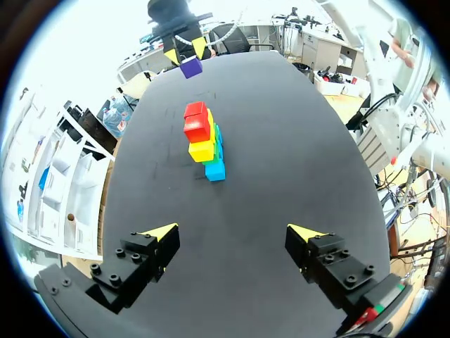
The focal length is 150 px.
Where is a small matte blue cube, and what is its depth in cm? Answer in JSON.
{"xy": [214, 172], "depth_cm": 25.6}
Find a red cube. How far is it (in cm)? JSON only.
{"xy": [197, 129], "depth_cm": 19.1}
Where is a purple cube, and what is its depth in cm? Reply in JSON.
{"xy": [191, 66], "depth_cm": 18.8}
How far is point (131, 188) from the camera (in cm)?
30.2
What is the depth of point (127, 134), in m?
0.405
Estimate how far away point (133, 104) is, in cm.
141.1
